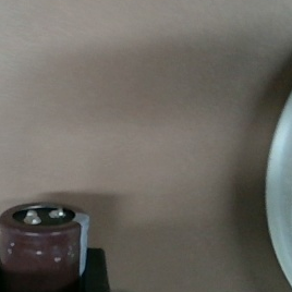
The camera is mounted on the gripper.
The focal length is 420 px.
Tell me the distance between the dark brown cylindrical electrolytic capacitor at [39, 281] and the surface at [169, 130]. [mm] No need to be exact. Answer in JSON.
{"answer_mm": 73}
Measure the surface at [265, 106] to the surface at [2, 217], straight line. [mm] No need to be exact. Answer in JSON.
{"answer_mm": 104}
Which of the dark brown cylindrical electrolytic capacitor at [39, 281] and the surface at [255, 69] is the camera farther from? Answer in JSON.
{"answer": "surface at [255, 69]"}
